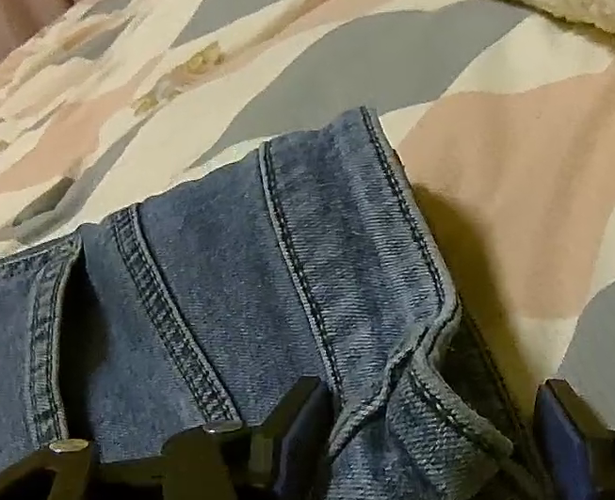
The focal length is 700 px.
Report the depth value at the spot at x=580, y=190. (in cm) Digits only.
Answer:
18.4
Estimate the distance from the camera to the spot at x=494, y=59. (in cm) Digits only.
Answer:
28.7
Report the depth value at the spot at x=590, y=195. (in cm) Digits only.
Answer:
17.9
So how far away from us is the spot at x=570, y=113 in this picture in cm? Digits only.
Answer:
23.1
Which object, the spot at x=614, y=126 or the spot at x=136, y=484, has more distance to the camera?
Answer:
spot at x=614, y=126
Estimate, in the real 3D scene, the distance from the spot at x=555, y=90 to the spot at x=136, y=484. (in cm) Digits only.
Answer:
21.9
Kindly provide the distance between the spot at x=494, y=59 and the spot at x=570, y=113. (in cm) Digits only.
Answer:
6.7
